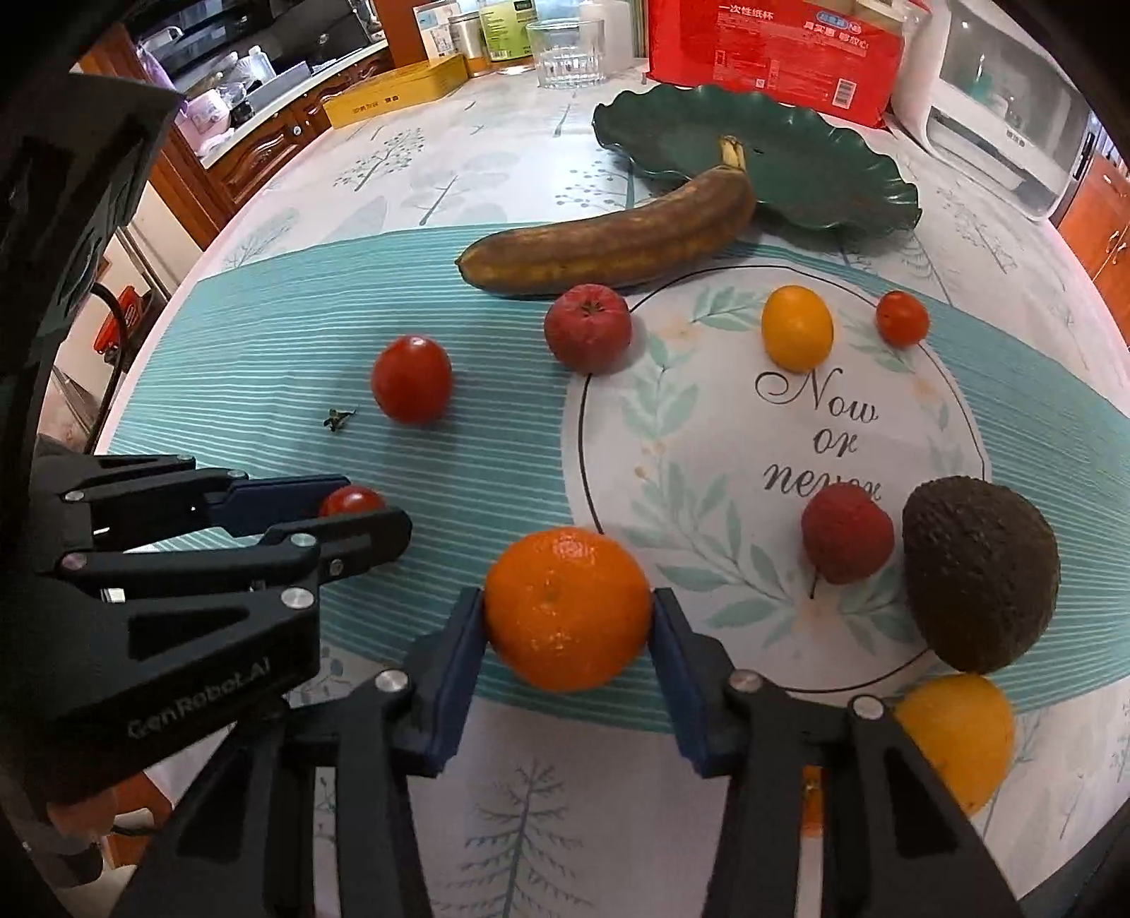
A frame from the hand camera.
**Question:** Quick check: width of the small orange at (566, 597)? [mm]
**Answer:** ~43 mm.

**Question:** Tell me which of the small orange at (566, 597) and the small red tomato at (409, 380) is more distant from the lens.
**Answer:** The small red tomato.

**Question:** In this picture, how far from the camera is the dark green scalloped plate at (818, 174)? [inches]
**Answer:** ~8.2 in.

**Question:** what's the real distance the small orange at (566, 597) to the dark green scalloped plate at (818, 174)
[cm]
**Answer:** ~32.7 cm.

